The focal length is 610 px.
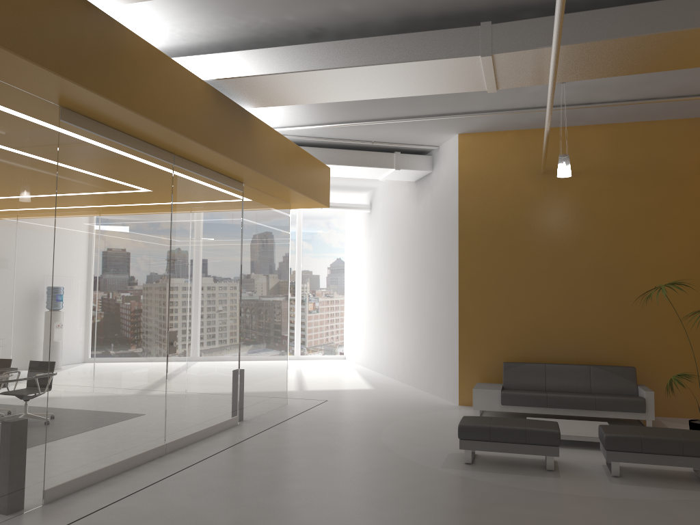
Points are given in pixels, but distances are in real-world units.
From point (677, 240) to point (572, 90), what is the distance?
9.77 ft

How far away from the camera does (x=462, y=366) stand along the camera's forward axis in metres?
9.91

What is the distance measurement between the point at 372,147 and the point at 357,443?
587 cm

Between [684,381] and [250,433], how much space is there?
6.37 metres

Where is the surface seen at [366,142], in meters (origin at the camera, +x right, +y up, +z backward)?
(0.30, 2.12, -10.70)

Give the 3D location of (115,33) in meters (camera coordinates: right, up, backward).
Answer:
(-1.95, 1.90, -5.04)

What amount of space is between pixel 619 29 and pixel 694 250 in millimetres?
4933

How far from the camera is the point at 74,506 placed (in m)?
4.86

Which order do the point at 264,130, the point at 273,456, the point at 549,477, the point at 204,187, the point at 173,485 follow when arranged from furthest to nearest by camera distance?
the point at 264,130
the point at 204,187
the point at 273,456
the point at 549,477
the point at 173,485

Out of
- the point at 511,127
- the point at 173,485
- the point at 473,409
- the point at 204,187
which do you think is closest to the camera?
the point at 173,485

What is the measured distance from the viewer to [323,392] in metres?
11.1

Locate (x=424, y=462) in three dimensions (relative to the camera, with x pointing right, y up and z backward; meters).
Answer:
(0.77, -2.08, -6.32)

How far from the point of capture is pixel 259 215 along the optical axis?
29.1 feet

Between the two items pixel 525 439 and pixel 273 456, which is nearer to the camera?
pixel 525 439

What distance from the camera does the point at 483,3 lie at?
18.9ft

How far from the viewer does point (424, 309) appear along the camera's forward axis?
11.5 meters

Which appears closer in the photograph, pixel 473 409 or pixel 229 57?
pixel 229 57

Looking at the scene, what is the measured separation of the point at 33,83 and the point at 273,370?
18.9 ft

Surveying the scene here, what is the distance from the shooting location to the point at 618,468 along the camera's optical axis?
5847 millimetres

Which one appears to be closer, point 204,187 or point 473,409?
point 204,187

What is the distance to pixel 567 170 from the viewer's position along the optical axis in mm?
7585

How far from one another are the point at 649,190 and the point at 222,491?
763 centimetres

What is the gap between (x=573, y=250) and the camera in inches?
376
